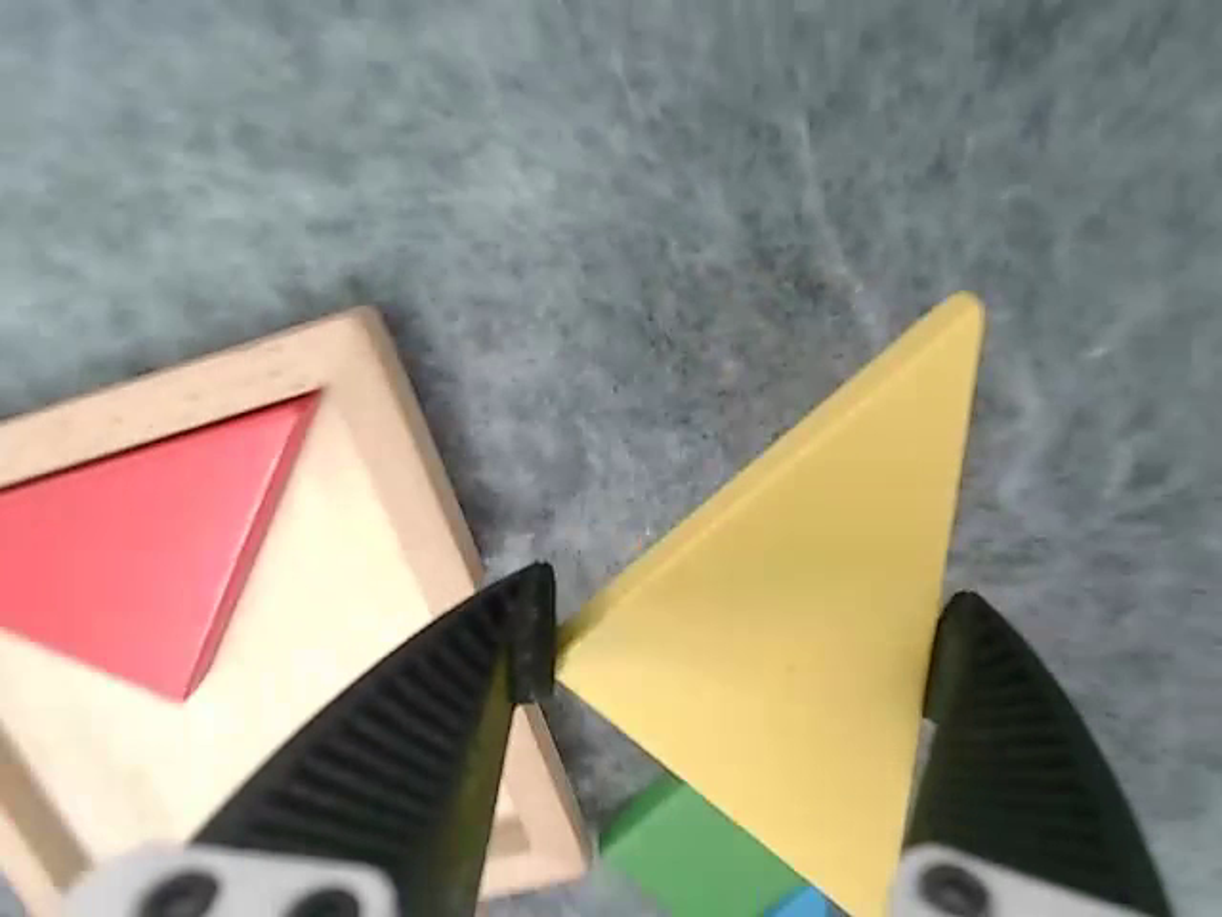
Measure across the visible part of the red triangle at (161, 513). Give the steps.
Real size ≈ 3.5 cm
Edges: (60, 472), (254, 551)
Size in the image = √((254 − 60)² + (551 − 472)²) = 209 px
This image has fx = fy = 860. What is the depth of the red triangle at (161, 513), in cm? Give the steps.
Distance = focal length × real size / size in the image = 860 × 3.5 / 209 = 14.4 cm
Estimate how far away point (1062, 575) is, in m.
0.160
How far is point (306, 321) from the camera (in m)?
0.149
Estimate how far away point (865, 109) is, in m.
0.134
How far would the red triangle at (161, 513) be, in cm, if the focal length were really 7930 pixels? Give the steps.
Distance = focal length × real size / size in the image = 7930 × 3.5 / 209 = 132.8 cm
